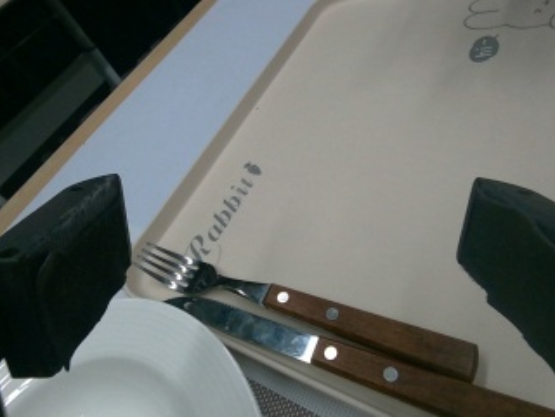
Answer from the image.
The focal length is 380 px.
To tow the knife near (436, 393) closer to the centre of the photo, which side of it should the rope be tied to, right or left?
left

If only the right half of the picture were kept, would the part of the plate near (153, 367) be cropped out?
yes

